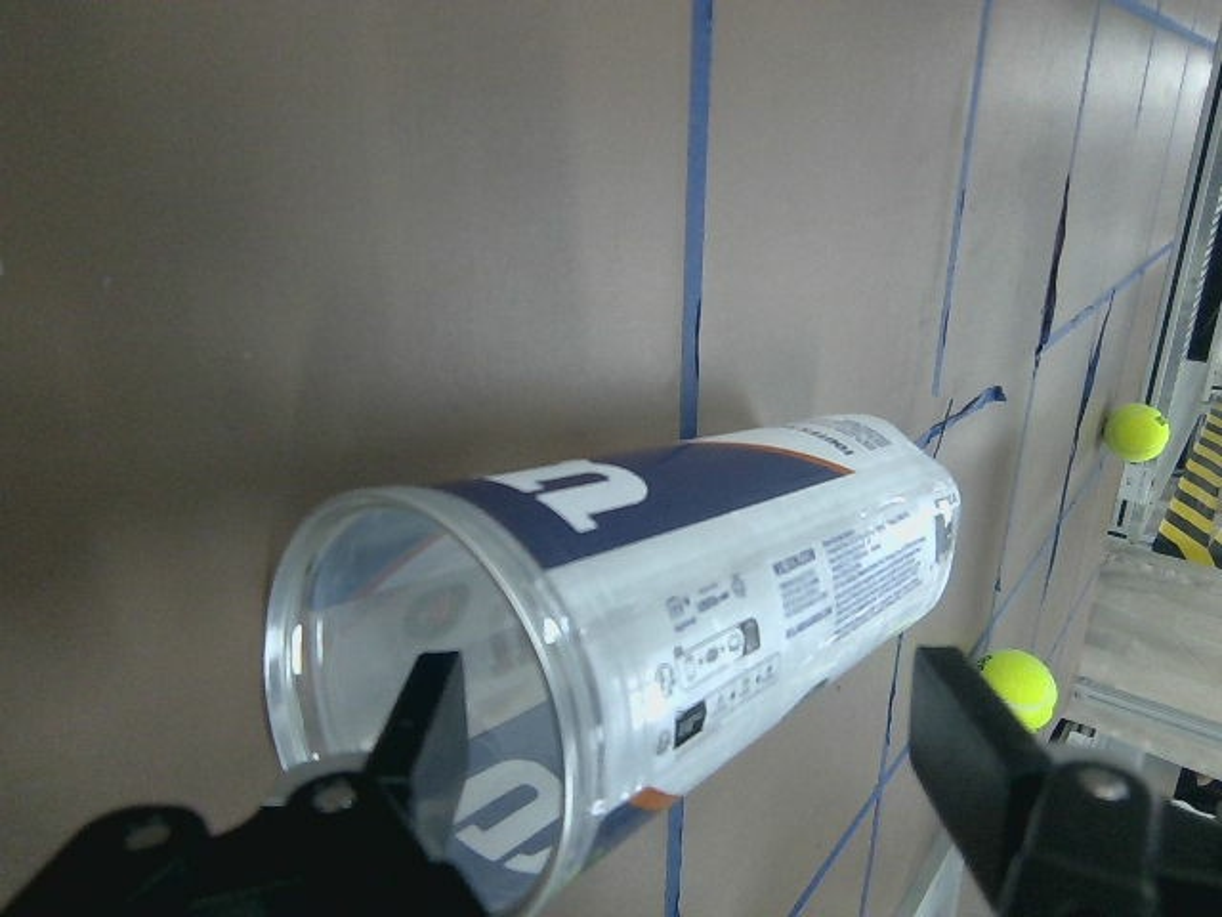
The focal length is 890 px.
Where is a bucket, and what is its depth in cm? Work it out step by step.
Pixel: (764, 593)
Edge pixels: (504, 474), (724, 763)
Size in pixels = √((724 - 504)² + (763 - 474)²) = 363 px
Physical size ≈ 7.0 cm
Depth = focal length × physical size / size in pixels = 890 × 7.0 / 363 = 17.2 cm
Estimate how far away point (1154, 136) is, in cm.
87.3
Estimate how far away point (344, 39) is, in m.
0.156
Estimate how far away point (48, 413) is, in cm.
13.1
